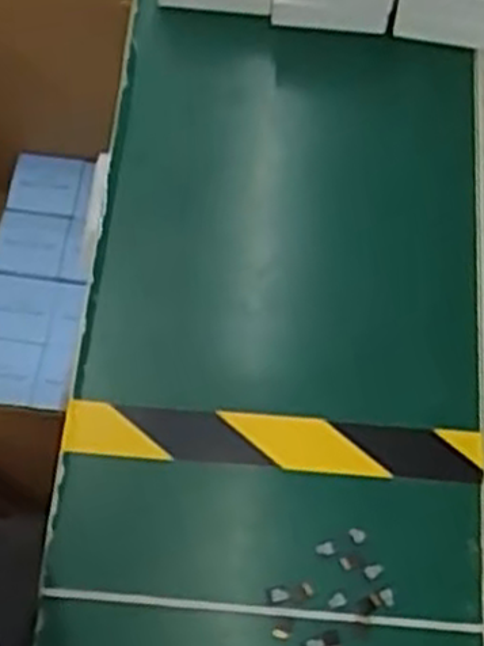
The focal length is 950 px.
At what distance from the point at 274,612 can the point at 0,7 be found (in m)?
0.970

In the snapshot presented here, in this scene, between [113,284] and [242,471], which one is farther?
[113,284]

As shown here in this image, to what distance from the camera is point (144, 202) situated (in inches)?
31.26

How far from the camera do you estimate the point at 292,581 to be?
0.647m

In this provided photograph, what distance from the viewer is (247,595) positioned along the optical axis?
0.644m

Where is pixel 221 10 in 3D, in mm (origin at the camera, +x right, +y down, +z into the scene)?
(-18, -278, 861)

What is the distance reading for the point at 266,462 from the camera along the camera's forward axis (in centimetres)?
68.5

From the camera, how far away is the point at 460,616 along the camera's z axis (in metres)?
0.639

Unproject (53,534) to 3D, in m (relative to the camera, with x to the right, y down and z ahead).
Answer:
(-0.130, 0.146, 0.655)

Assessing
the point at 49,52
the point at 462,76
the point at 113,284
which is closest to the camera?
the point at 113,284

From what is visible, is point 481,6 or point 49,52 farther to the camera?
point 49,52

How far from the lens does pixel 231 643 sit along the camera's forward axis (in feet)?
2.065

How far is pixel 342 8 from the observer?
2.718 ft

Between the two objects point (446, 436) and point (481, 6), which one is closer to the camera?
point (446, 436)

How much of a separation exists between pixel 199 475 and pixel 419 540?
0.528 feet

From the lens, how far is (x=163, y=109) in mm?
834

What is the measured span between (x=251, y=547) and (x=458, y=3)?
482 millimetres

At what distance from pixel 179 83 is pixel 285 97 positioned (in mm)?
94

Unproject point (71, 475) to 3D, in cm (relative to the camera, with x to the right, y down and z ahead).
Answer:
(-12.1, 10.9, 67.6)

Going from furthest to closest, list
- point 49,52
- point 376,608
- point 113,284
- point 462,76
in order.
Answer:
point 49,52, point 462,76, point 113,284, point 376,608

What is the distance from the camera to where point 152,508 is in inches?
26.36

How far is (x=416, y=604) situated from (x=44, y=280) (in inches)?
38.25

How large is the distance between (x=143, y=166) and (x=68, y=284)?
0.692 meters
